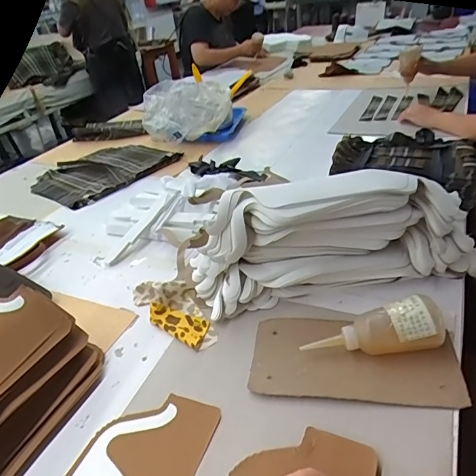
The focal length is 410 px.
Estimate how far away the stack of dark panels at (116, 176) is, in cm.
115.5
